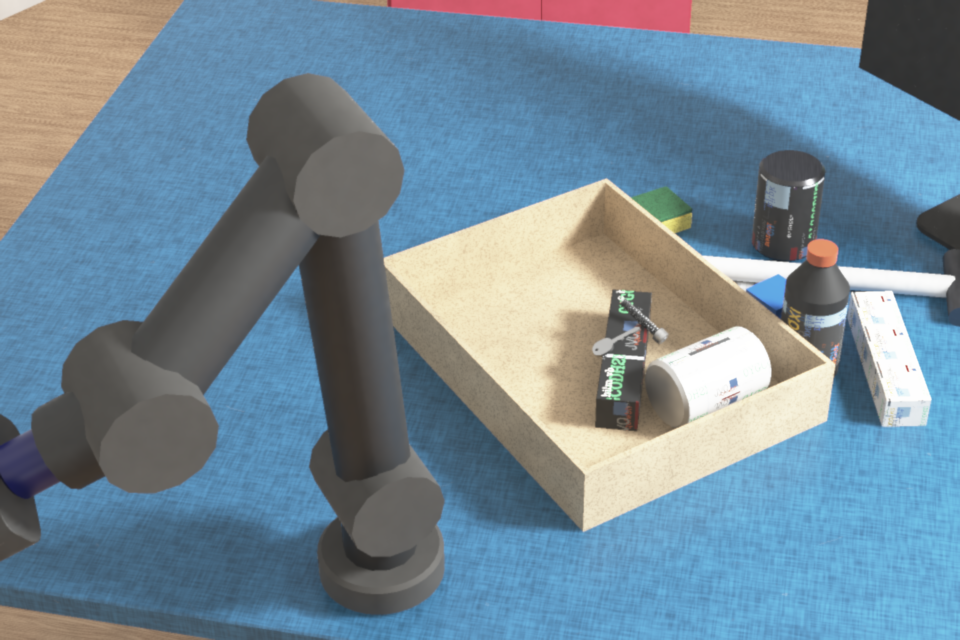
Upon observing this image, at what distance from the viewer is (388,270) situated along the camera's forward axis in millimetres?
1798

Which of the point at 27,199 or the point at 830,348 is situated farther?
the point at 27,199

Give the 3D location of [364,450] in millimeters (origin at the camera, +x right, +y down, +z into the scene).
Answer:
(-98, 110, 1410)

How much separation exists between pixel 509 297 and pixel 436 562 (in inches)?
17.45

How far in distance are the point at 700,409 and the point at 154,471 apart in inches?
25.49

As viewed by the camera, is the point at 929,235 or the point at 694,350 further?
the point at 929,235

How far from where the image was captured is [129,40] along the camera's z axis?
4.184 metres

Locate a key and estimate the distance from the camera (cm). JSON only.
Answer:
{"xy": [609, 344], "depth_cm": 173.0}

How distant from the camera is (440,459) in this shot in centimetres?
166.9

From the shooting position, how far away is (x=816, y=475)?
1.643 m

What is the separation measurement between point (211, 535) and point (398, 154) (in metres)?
0.524

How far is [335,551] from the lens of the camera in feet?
4.995

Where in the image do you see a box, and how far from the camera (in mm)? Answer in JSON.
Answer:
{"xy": [888, 360], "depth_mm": 1725}

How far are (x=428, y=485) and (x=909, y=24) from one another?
0.903 metres

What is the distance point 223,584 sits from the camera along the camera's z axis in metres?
1.540

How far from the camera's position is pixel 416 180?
2072 mm

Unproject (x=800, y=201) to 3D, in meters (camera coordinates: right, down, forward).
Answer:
(0.359, -0.133, 1.870)

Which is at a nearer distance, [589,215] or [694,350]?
[694,350]

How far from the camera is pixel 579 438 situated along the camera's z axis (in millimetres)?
1686
